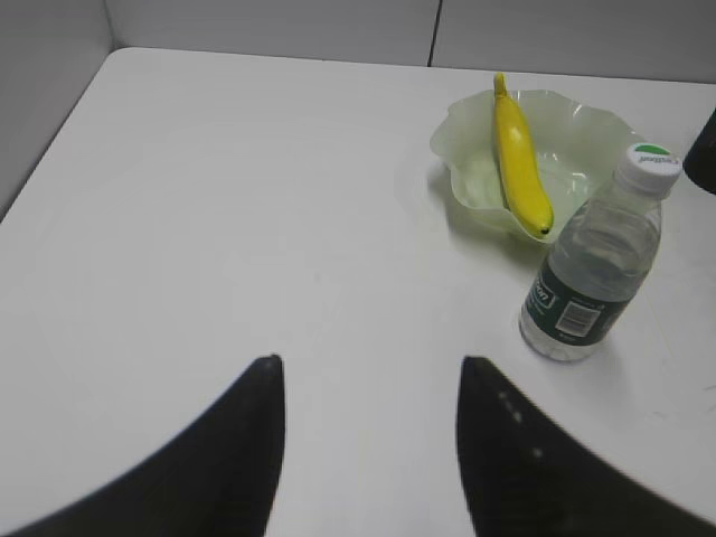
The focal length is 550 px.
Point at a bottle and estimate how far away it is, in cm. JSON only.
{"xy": [597, 263], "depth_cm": 34.4}
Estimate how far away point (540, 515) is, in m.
0.070
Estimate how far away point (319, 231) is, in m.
0.487
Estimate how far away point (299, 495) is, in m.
0.333
